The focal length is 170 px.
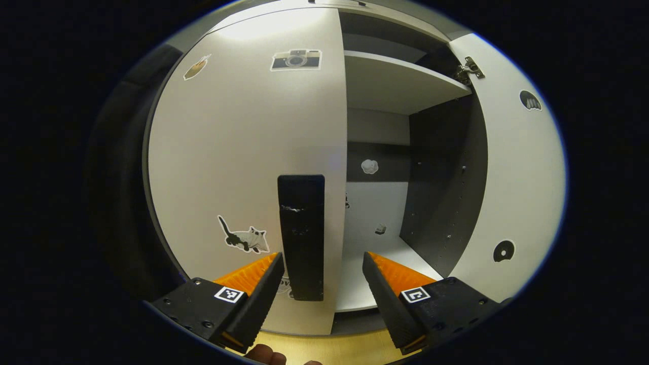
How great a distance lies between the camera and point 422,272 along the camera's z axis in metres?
0.28

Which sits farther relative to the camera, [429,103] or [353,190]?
[353,190]

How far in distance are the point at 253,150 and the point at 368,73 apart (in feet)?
0.78

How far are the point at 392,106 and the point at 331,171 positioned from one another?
36.3 cm

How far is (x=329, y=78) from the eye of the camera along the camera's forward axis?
0.376 ft

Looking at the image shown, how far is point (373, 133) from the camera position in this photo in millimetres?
426

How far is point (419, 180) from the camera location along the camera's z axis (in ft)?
1.30

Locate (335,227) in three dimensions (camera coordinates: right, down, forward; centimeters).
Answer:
(1.0, 4.4, 14.1)

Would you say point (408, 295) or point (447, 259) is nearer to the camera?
point (408, 295)

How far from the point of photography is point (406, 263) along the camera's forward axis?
1.094 ft

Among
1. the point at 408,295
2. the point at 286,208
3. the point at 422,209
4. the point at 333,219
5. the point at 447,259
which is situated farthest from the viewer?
the point at 422,209

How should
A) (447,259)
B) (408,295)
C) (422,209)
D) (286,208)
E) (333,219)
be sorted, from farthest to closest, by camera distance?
1. (422,209)
2. (447,259)
3. (333,219)
4. (286,208)
5. (408,295)

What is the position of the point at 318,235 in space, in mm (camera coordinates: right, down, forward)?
(-4, 39, 102)

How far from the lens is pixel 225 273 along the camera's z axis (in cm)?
15.2

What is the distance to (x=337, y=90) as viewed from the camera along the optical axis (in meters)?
0.12

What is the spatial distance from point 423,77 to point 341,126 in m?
0.22

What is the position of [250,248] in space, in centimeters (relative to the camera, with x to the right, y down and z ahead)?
(-7.6, 7.5, 14.3)

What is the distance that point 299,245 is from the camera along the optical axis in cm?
10.3

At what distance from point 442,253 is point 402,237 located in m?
0.20

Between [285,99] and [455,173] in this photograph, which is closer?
[285,99]

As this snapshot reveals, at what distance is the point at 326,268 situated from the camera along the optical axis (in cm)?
15.2

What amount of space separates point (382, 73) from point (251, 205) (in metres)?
0.29

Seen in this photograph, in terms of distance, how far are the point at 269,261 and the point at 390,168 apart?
42.5 cm
